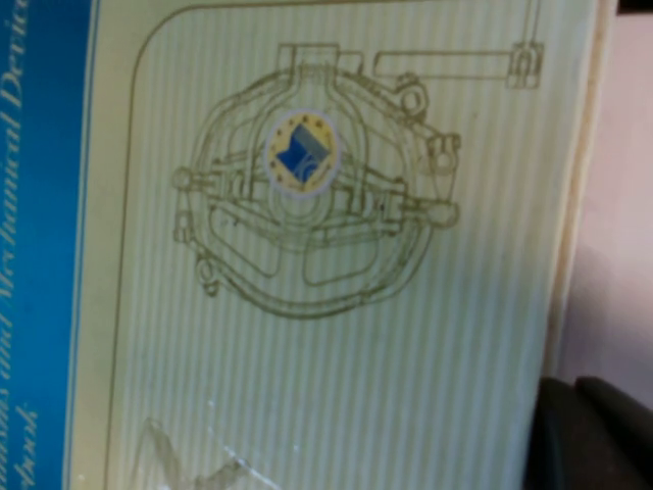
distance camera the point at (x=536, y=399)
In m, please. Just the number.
0.110
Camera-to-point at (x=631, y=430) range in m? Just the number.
0.094
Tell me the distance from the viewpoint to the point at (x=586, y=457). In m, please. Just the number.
0.086
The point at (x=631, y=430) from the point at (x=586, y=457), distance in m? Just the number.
0.013
